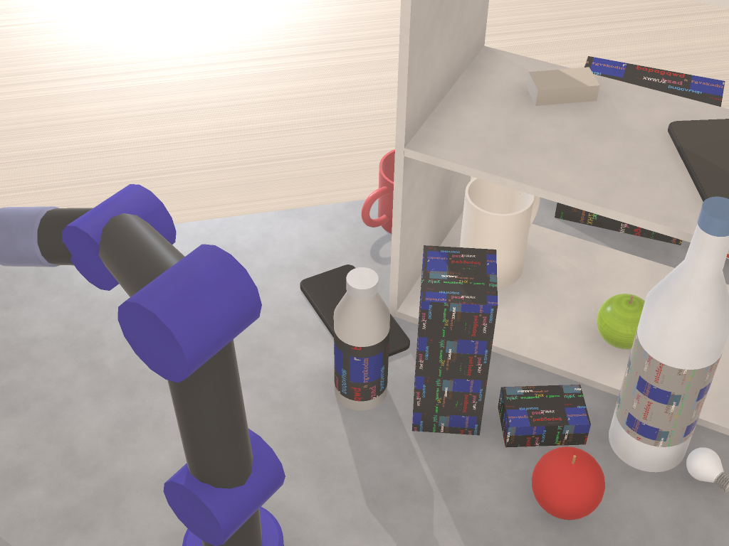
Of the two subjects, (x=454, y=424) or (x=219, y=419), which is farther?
(x=454, y=424)

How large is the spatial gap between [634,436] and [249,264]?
483mm

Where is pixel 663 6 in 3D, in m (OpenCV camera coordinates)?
(0.457, -0.408, 1.594)

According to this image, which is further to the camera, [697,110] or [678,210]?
[697,110]

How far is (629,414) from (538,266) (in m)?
0.27

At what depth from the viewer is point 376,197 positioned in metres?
1.21

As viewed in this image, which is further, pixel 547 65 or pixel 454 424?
pixel 547 65

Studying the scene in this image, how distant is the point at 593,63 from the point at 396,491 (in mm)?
538

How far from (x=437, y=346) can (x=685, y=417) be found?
0.24m

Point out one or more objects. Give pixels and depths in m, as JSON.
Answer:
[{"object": "bulb", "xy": [707, 467], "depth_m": 0.984}, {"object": "box", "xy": [454, 338], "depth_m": 0.948}]

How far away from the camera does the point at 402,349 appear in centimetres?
111.9

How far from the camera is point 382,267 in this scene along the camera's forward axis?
1219 mm

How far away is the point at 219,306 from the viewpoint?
70.3 centimetres

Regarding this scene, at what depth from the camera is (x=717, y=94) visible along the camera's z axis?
44.99 inches

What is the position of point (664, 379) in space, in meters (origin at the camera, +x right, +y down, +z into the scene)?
(0.266, 0.095, 0.925)

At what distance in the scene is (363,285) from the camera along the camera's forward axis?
966 millimetres

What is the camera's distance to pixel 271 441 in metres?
1.03

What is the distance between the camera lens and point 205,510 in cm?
81.3
